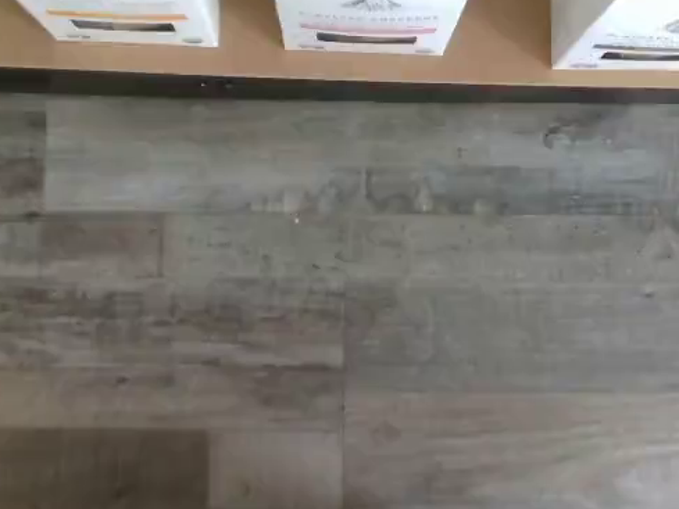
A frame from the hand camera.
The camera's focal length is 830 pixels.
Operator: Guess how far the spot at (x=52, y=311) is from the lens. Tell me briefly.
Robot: 68.0 cm, roughly.
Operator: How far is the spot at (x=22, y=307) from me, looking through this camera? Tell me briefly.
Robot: Around 68.1 cm.
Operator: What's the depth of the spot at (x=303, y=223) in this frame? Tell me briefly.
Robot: Close to 68.6 cm.
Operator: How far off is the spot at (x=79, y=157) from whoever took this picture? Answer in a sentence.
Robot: I'd estimate 69.0 cm.
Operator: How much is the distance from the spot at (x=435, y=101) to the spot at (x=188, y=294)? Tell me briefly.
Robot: Estimated: 26.0 cm.
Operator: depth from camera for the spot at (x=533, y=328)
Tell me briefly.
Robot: Depth: 68.0 cm.
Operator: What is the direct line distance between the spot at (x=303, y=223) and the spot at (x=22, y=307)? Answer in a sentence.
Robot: It comes to 23.5 cm.
